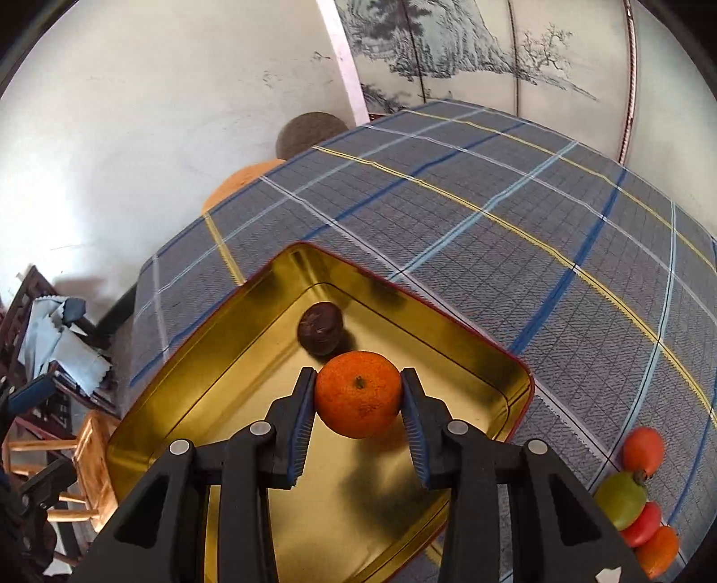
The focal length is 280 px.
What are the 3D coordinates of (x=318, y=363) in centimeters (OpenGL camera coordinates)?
(-2.6, -4.1, -18.6)

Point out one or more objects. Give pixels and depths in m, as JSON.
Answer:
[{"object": "dark brown fruit", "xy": [321, 328], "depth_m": 0.169}]

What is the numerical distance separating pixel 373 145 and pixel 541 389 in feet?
1.295

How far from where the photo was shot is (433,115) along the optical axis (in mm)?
429

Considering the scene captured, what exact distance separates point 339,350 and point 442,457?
0.406 ft

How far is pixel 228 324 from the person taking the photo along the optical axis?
180mm

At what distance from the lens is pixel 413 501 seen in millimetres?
121

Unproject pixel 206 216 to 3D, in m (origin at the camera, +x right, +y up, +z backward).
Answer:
(-0.239, 0.139, -0.378)

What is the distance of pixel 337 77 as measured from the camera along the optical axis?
1.260 m

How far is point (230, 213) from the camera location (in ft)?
1.179

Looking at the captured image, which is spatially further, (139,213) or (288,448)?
(139,213)

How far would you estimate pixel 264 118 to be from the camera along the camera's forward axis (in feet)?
4.044

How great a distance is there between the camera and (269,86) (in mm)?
1114

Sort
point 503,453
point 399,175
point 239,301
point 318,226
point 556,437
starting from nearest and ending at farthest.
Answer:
point 503,453 < point 556,437 < point 239,301 < point 318,226 < point 399,175

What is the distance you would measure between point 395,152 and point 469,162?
108 millimetres

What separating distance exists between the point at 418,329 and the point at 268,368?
11.1 cm

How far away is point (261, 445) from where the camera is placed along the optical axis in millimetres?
70

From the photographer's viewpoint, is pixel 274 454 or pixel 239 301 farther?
pixel 239 301
